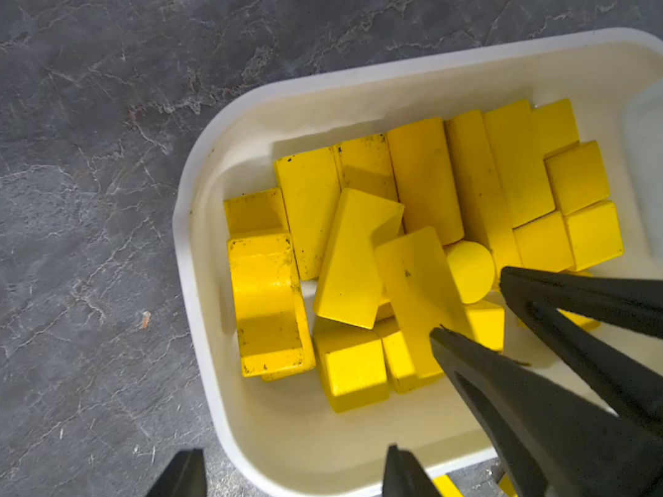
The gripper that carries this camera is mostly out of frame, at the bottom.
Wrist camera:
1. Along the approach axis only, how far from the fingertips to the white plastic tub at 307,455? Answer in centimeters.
6.6 cm ahead.
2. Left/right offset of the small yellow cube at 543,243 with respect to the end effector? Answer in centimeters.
Something like 13.3 cm right.
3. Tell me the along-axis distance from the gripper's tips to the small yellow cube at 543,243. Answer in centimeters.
13.2 cm from the fingertips.
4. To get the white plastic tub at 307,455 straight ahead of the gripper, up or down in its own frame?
Move the gripper down.
